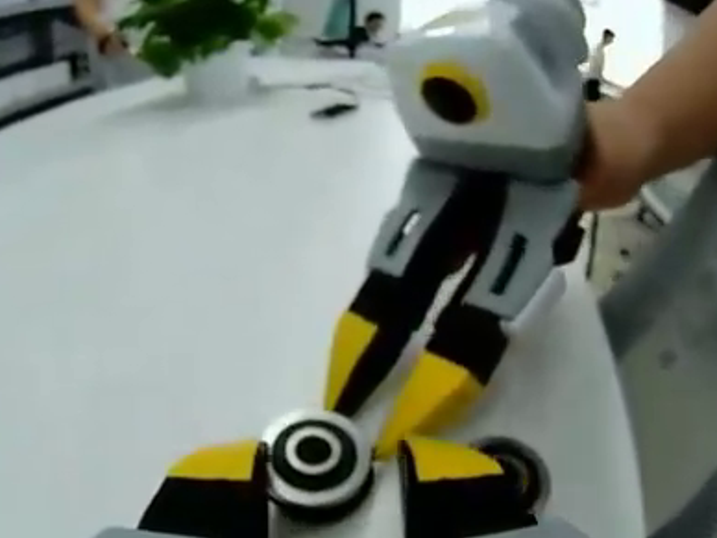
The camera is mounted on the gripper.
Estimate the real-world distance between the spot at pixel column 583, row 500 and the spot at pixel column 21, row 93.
270.4 centimeters
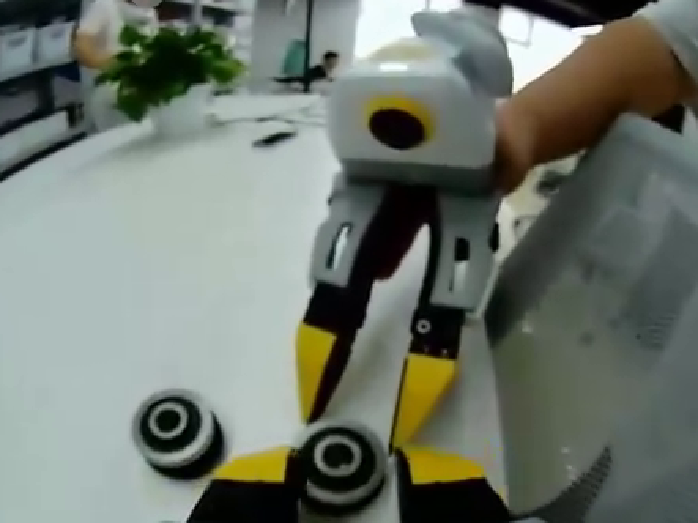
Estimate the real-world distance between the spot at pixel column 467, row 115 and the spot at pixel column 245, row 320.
17.8 centimeters
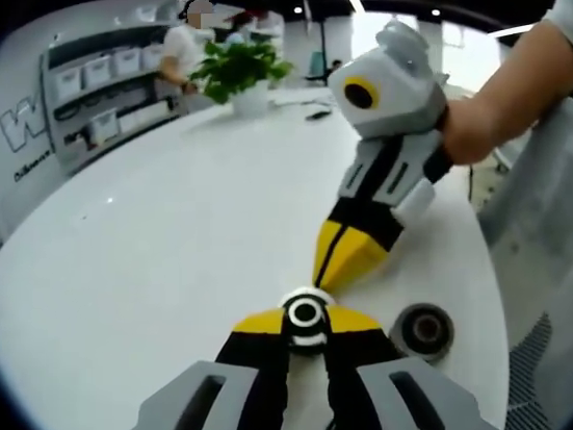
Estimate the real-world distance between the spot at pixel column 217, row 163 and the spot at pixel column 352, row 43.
471.7 centimeters
